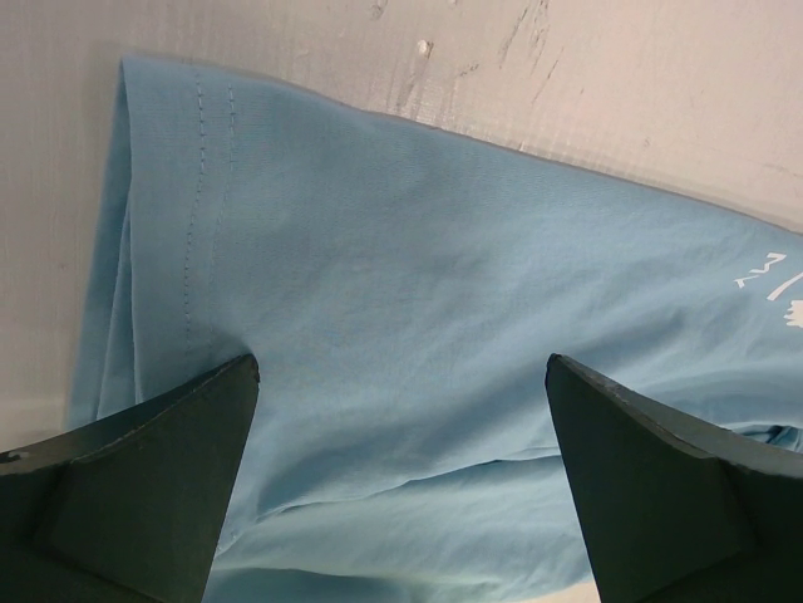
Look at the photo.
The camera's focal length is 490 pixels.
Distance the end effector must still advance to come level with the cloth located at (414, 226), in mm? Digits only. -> 29
